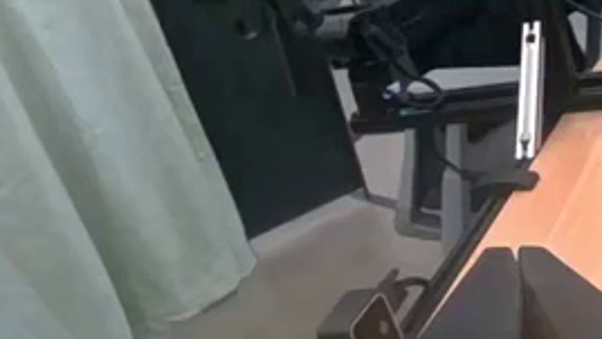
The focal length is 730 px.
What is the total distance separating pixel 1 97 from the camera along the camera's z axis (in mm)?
2109

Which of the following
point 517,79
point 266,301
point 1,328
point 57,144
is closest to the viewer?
point 517,79

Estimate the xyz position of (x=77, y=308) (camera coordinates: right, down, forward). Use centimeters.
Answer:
(-62.8, 40.2, 230.0)

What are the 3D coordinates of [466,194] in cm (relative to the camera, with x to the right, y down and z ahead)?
(17.0, 2.6, 73.7)

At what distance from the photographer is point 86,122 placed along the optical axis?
7.654ft

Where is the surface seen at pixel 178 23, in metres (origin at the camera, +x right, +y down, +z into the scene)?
(-0.424, -0.529, 2.753)

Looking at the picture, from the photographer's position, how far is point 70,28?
2317 mm

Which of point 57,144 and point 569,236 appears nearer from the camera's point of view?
point 569,236

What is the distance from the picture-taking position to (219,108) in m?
2.92

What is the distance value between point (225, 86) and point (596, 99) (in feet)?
7.40

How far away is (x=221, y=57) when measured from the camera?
287.4 cm

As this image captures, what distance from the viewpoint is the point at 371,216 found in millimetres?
2976

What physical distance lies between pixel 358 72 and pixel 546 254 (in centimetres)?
86.7

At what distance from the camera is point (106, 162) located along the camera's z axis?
2.37 metres

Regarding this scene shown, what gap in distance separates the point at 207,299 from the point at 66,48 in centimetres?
98.8

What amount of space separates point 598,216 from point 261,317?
6.836 feet

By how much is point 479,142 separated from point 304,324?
164.8 centimetres

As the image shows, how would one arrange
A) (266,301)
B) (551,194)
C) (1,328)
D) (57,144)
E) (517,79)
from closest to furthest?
1. (551,194)
2. (517,79)
3. (1,328)
4. (57,144)
5. (266,301)

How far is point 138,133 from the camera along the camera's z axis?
8.160 ft

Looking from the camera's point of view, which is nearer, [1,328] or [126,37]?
[1,328]

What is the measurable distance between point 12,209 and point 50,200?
9.9 centimetres

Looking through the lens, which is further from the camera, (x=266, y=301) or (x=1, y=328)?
(x=266, y=301)

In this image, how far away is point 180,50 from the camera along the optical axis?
281.7cm
